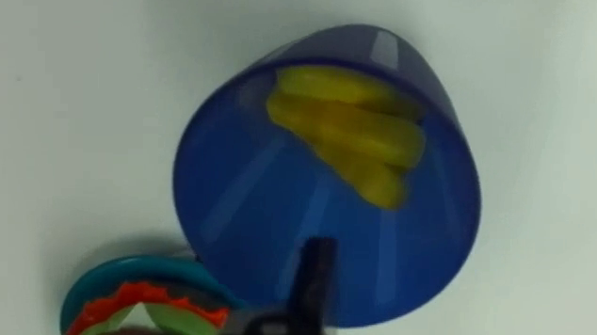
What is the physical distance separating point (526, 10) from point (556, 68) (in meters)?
0.022

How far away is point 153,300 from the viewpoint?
268mm

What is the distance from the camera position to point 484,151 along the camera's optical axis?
0.241m

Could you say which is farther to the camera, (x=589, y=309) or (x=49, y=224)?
(x=49, y=224)

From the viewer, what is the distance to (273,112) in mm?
199

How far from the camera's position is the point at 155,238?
284mm

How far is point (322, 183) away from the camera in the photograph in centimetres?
21.5

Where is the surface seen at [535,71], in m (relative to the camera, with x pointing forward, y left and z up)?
(0.224, -0.079, 0.032)

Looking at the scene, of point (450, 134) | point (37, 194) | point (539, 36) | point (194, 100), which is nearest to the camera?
point (450, 134)

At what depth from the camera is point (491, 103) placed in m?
0.232

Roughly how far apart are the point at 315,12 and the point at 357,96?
4.9cm

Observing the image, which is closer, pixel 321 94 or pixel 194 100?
pixel 321 94

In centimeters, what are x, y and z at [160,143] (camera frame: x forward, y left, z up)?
(26.3, 5.0, 0.9)

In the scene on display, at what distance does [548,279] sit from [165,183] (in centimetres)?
15.2

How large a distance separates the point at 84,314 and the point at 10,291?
0.169 ft

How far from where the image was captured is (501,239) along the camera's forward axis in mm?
256

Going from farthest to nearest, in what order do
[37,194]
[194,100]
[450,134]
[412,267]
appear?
[37,194] > [194,100] > [412,267] > [450,134]

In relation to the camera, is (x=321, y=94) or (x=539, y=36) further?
(x=539, y=36)

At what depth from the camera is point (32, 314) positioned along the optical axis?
1.031ft

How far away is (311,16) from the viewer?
23.0 cm

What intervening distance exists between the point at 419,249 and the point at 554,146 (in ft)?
0.249

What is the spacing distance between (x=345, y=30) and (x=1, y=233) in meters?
0.172

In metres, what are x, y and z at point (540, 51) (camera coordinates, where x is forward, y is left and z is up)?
(0.220, -0.080, 0.038)
